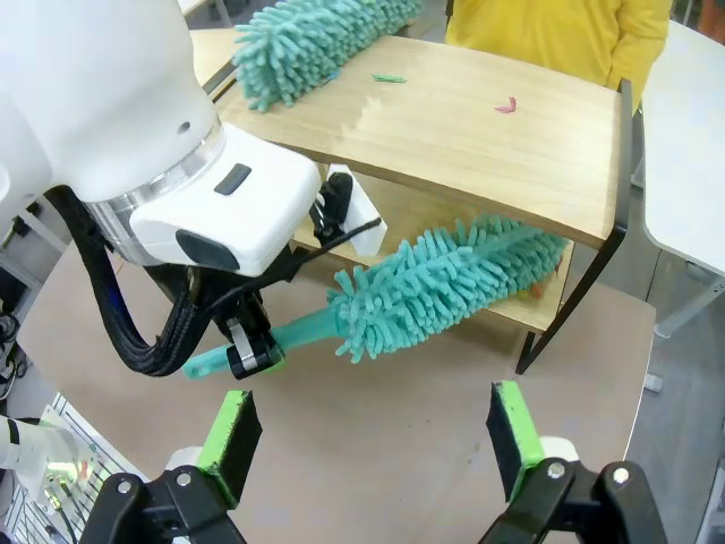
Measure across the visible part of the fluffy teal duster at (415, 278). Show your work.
True size ≈ 8.8 cm
Endpoints: (400, 246), (440, 331)
Size in the image = √((440 - 400)² + (331 - 246)²) = 94 px
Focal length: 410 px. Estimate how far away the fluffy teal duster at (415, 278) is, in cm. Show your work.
Distance = focal length · true size / size in the image = 410 · 8.8 / 94 = 38.4 cm
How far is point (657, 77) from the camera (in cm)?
82.2
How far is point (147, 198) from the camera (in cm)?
16.6
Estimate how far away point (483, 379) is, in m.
0.555
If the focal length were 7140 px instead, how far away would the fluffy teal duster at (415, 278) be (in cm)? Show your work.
Distance = focal length · true size / size in the image = 7140 · 8.8 / 94 = 668.4 cm
